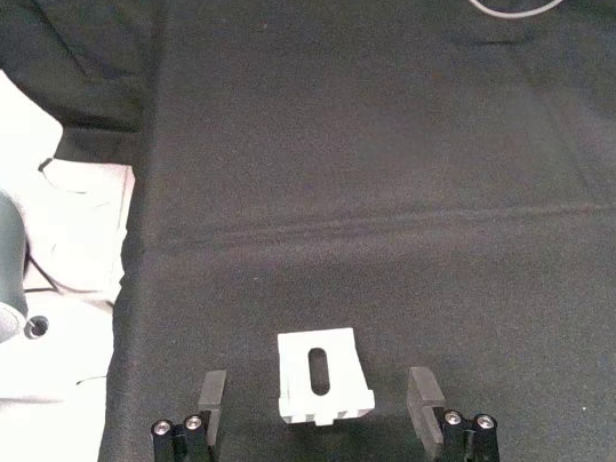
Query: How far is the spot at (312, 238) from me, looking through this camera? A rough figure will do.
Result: 24 cm
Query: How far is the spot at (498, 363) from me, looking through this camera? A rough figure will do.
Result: 22 cm
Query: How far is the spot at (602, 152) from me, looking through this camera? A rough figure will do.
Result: 27 cm
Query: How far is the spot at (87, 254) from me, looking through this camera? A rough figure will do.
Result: 106 cm
